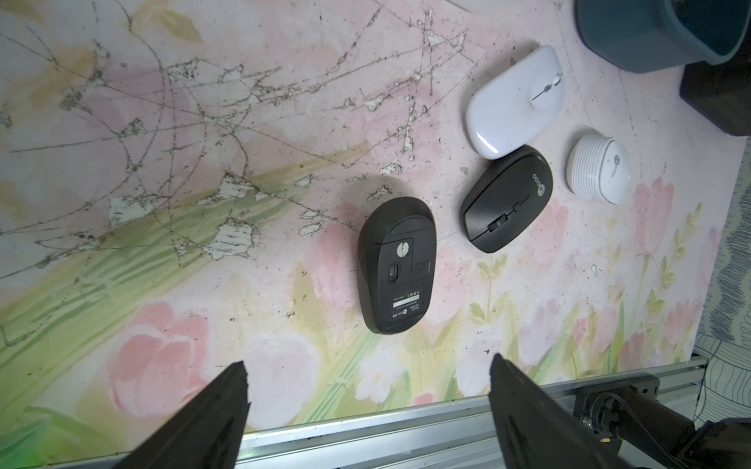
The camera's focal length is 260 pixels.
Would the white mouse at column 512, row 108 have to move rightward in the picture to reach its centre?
No
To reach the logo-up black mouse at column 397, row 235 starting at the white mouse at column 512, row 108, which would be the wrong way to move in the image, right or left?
Right
